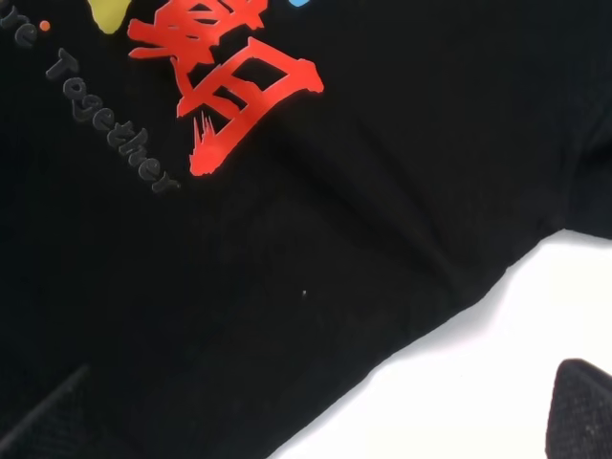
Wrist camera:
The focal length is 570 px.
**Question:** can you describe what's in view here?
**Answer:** a piece of black fabric, probably a t-shirt, is spread out on a bright white surface. it has raised prints on it near the top left, including red strokes and some dark lettering. dark gripper fingers poke in at the bottom corners.

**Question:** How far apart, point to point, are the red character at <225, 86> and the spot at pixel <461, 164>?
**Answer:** The distance of the red character at <225, 86> from the spot at pixel <461, 164> is about 10.0 centimetres.

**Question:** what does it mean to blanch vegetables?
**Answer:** boil them briefly, then cool them in ice water

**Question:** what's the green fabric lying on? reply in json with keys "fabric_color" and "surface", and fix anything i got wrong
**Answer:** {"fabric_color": "black, not green", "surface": "a plain white surface"}

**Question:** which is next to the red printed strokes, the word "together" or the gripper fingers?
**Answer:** the word "together"

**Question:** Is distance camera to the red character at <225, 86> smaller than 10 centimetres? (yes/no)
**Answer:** no

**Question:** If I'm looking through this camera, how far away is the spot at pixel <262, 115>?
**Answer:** The image puts the spot at pixel <262, 115> at a depth of 22.9 centimetres.

